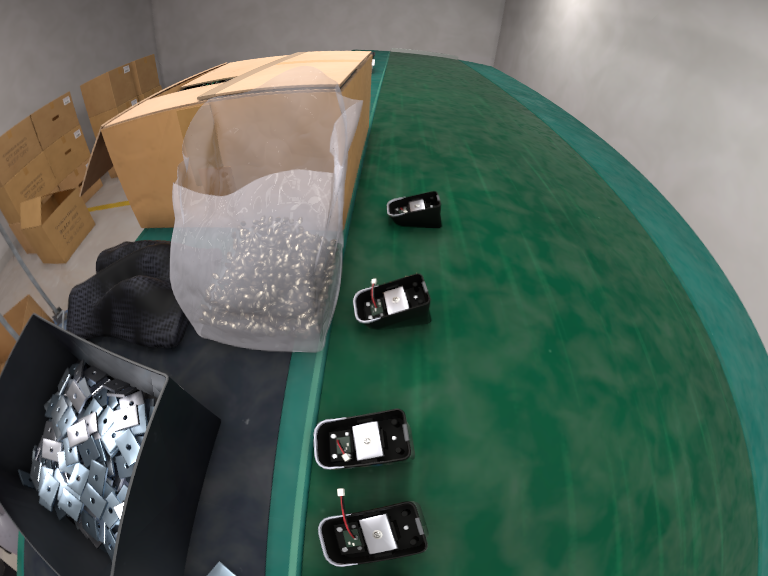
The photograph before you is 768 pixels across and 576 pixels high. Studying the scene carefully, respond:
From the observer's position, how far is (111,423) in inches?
6.58

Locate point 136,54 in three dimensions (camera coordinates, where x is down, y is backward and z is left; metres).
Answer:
(-3.168, -2.239, 3.358)

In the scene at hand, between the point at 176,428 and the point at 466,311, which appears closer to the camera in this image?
the point at 176,428

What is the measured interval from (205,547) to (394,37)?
426.8cm

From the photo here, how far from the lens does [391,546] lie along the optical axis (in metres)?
0.146

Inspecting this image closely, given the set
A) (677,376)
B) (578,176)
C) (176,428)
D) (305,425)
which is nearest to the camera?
(176,428)

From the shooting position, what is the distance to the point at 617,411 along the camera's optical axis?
0.234m

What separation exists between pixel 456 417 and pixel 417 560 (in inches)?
4.87

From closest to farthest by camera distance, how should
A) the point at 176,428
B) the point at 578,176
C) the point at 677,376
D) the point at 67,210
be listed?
the point at 176,428, the point at 677,376, the point at 578,176, the point at 67,210

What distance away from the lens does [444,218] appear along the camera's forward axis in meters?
0.415

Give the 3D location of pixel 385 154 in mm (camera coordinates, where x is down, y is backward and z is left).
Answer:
(-255, -543, -3)

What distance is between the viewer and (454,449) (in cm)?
21.7

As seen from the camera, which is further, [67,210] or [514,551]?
[67,210]

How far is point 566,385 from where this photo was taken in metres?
0.256

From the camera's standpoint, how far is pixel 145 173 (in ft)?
0.975

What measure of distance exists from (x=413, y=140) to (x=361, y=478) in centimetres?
62.0

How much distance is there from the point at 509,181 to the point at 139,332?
2.005 ft

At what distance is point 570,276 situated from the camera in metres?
0.359

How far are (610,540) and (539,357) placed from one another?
0.674ft

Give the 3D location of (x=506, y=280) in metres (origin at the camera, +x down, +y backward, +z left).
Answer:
(-0.009, -0.344, -0.147)

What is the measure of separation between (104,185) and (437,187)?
10.668 ft

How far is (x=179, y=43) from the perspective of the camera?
102.34 inches

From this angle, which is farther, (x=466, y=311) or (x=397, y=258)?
(x=397, y=258)
